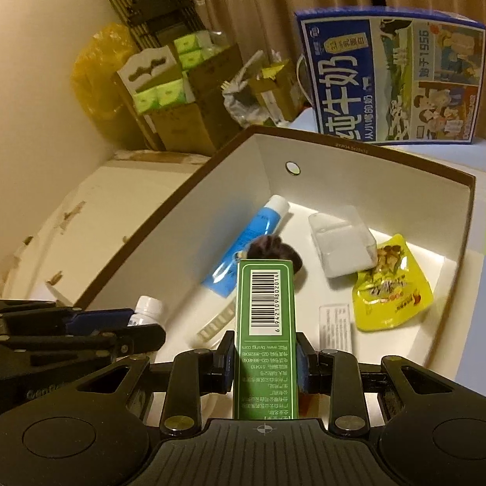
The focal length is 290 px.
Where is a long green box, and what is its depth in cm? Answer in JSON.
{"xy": [265, 373], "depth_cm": 11.6}
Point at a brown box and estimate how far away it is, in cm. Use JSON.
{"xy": [279, 93], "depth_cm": 85.0}
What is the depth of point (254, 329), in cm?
12.6
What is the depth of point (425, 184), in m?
0.228
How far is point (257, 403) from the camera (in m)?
0.109
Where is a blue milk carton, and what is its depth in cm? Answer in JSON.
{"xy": [395, 76], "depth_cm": 30.8}
